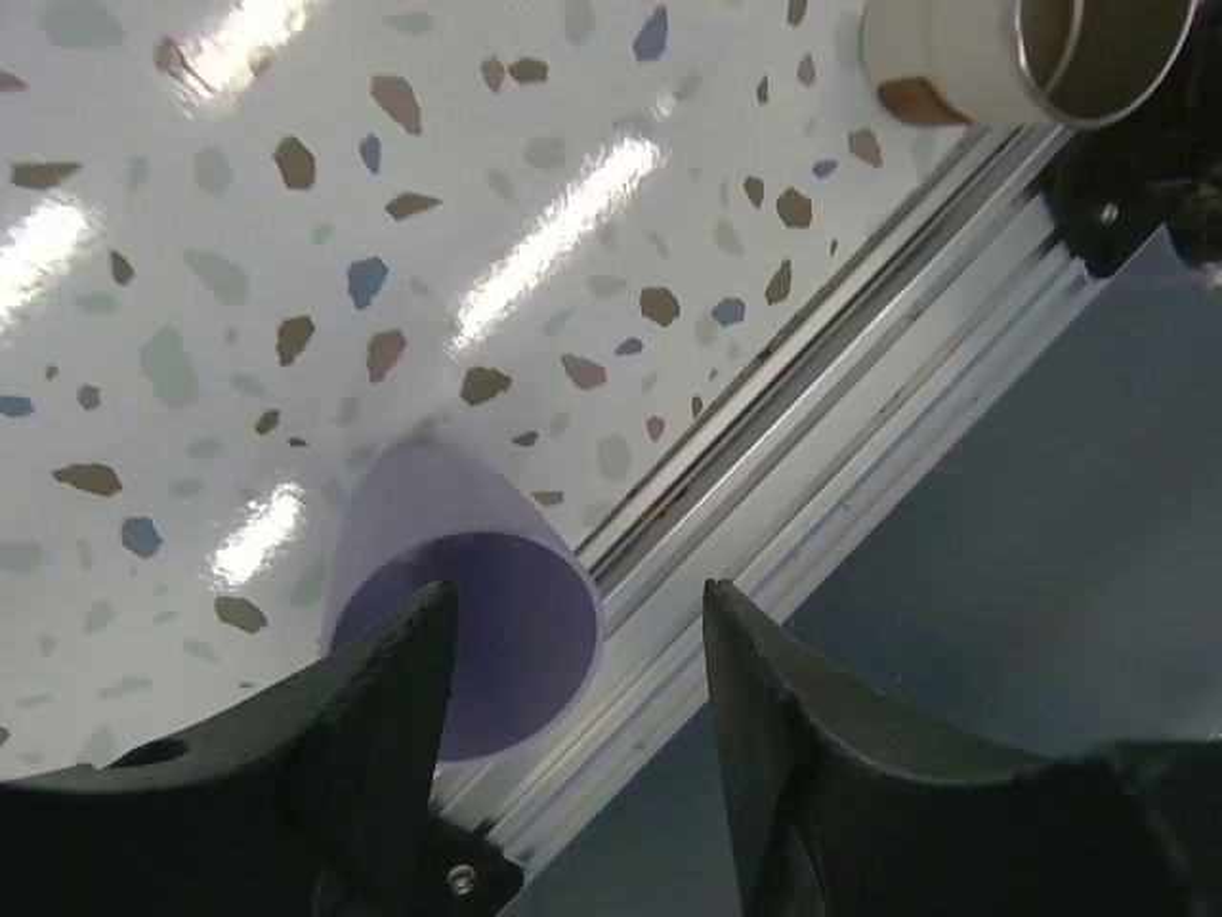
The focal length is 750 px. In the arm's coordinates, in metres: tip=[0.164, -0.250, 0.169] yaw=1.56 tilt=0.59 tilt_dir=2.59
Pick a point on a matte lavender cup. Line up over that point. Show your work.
Matte lavender cup: pixel (430, 516)
Where the gripper would land: (463, 398)
Offset right in the image: about -0.023 m
Offset up in the image: about -0.007 m
Image right, in the arm's axes = (cos(yaw), sin(yaw)) = (cos(1.56), sin(1.56)) = (0.011, 1.000)
Image up, in the arm's axes = (-sin(yaw), cos(yaw)) = (-1.000, 0.011)
Move = offset right * image right + offset up * image up = -0.023 * (0.011, 1.000) + (-0.007) * (-1.000, 0.011) = (0.007, -0.023) m
Target = tip + move = (0.164, -0.250) + (0.007, -0.023) = (0.171, -0.273) m
Distance to move = sqrt(0.007^2 + (-0.023)^2) = 0.024 m
Already lined up (within 0.02 m)? 0.024 >= 0.02, so no
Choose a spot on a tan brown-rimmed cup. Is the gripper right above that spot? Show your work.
Tan brown-rimmed cup: pixel (948, 62)
Where the gripper would land: (463, 398)
Offset right in the image: about 0.166 m
Offset up in the image: about 0.120 m
Image right, in the arm's axes = (cos(yaw), sin(yaw)) = (cos(1.56), sin(1.56)) = (0.011, 1.000)
Image up, in the arm's axes = (-sin(yaw), cos(yaw)) = (-1.000, 0.011)
Move = offset right * image right + offset up * image up = 0.166 * (0.011, 1.000) + 0.120 * (-1.000, 0.011) = (-0.118, 0.167) m
Target = tip + move = (0.164, -0.250) + (-0.118, 0.167) = (0.046, -0.083) m
Distance to move = sqrt((-0.118)^2 + 0.167^2) = 0.204 m
Lined up (within 0.02 m)? 0.204 >= 0.02, so no
